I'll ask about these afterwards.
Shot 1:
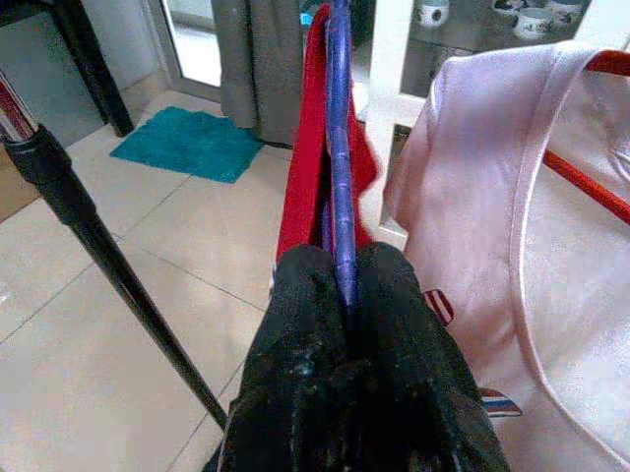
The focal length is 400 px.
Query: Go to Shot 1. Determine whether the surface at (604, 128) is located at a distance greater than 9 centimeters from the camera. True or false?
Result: True.
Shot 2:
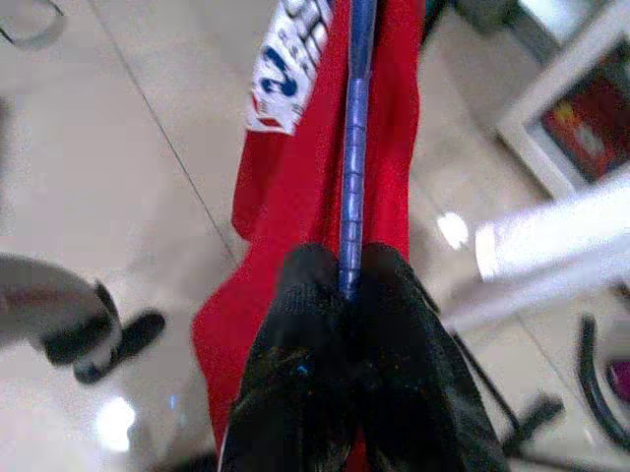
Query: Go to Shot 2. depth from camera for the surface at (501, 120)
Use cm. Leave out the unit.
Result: 112.1
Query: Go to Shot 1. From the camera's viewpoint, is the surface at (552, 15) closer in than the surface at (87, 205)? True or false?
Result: False.
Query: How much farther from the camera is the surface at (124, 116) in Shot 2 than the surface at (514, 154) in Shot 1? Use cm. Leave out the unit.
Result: 75.5
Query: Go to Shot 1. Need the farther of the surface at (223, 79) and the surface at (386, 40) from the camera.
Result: surface at (223, 79)
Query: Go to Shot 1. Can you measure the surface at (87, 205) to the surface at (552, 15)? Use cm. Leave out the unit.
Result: 68.8
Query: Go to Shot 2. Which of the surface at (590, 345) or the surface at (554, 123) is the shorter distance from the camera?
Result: surface at (590, 345)
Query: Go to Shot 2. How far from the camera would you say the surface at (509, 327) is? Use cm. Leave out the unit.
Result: 94.0
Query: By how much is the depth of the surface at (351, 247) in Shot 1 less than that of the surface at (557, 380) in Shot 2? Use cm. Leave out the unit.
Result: 82.4
